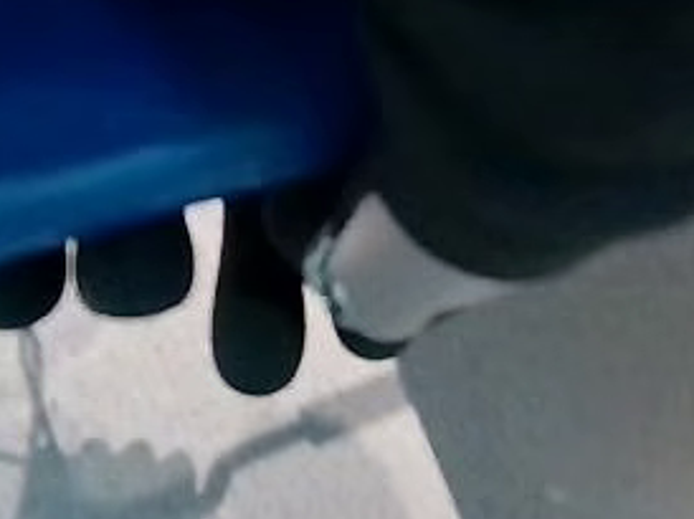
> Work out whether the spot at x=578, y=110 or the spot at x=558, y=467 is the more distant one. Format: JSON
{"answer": "spot at x=558, y=467"}
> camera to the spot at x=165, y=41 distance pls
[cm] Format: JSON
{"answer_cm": 10.9}
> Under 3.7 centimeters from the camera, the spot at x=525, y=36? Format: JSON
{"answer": false}
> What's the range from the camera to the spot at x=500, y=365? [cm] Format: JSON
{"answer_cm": 46.9}
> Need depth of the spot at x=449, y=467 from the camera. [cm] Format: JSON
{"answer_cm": 43.2}
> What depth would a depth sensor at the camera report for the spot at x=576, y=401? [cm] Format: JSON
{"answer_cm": 48.4}
